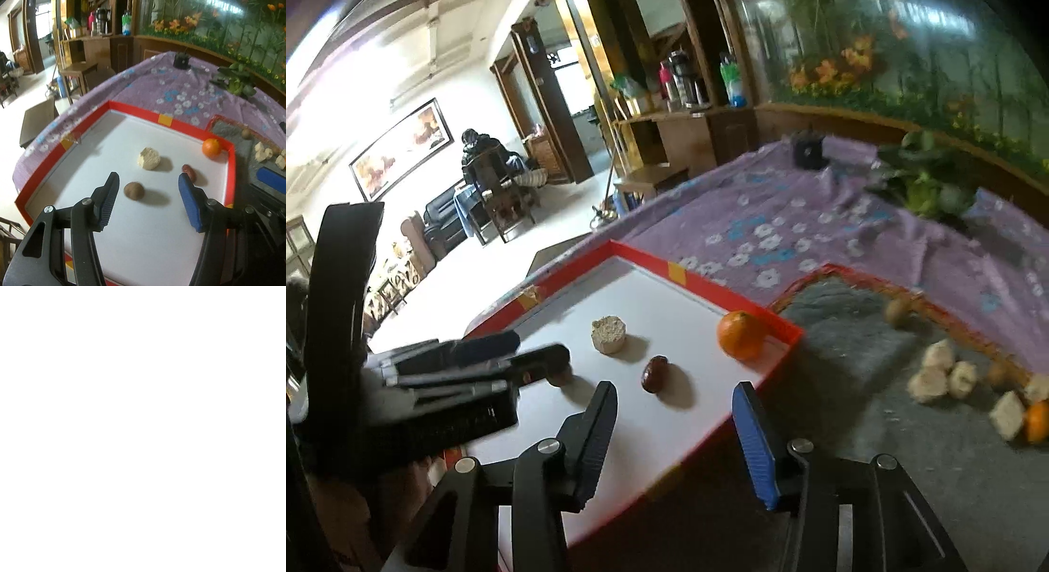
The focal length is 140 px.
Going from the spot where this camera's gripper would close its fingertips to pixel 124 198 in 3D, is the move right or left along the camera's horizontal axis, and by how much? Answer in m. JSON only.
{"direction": "left", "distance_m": 0.029}

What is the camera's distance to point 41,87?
1786mm

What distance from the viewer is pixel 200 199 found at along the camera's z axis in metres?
0.078

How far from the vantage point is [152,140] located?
231 millimetres

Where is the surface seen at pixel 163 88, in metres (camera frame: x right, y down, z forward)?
(0.056, -0.154, 0.358)

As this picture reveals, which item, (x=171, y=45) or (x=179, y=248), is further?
(x=171, y=45)

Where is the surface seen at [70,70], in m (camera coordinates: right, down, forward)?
(-0.759, -0.753, 1.117)

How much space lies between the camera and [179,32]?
0.954 meters

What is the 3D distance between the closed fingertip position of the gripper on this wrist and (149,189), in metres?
0.050

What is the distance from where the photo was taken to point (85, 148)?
213mm

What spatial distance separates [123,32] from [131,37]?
0.410 ft

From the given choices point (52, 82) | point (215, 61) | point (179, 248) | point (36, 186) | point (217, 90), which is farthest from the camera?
point (52, 82)

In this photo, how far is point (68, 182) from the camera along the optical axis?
0.170 metres

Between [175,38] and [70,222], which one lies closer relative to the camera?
[70,222]

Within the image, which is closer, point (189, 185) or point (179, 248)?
point (189, 185)

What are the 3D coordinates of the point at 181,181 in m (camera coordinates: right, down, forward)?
(0.033, 0.033, 0.109)

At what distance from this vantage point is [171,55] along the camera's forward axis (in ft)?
1.815

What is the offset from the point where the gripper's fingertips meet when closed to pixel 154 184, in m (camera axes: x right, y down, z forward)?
(0.011, 0.021, 0.047)

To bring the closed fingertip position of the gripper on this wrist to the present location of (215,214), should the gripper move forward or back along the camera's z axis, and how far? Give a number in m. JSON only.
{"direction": "back", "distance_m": 0.069}

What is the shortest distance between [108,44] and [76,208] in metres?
1.535

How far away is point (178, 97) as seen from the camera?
0.333 metres

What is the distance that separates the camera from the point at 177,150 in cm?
22.0

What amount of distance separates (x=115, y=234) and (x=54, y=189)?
4.31 inches

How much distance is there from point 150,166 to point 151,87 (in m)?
0.257

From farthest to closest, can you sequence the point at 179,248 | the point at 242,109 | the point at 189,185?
the point at 242,109 → the point at 179,248 → the point at 189,185

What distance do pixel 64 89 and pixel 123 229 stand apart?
1816mm

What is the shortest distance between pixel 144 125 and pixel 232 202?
0.199 m
